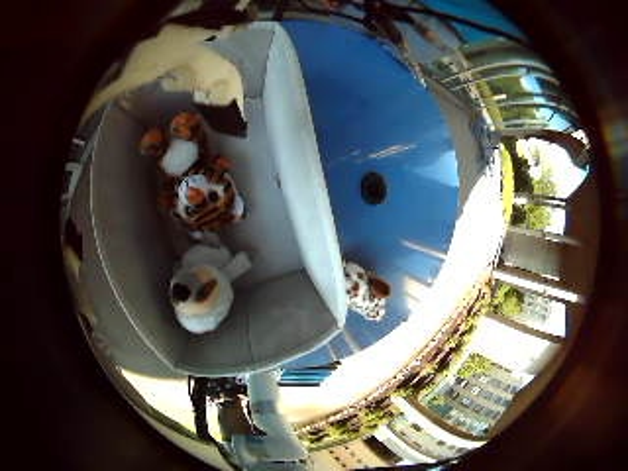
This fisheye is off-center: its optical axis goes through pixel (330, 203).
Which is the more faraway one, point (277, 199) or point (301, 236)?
Point (277, 199) is further away.
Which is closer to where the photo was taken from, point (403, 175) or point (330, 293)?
Point (330, 293).
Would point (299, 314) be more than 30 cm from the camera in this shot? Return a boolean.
false
